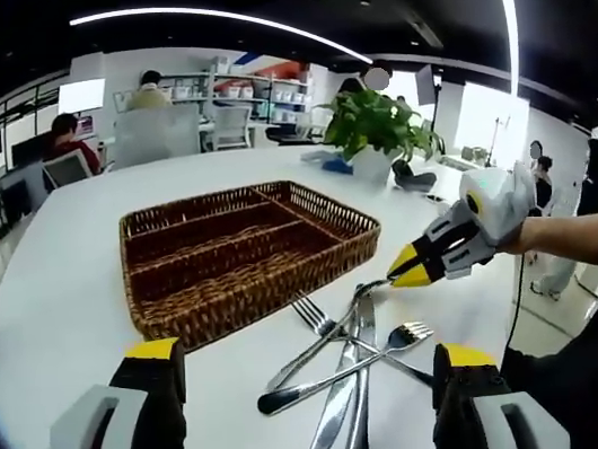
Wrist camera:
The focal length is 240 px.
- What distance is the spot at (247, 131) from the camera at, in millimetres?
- 2719 mm
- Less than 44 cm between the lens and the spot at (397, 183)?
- no
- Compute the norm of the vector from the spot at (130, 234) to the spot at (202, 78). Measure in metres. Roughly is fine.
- 4.55 m
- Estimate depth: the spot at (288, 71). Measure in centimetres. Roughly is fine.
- 458 cm
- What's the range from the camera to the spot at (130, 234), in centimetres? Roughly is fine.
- 32 cm
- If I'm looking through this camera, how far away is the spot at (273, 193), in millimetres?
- 500 mm
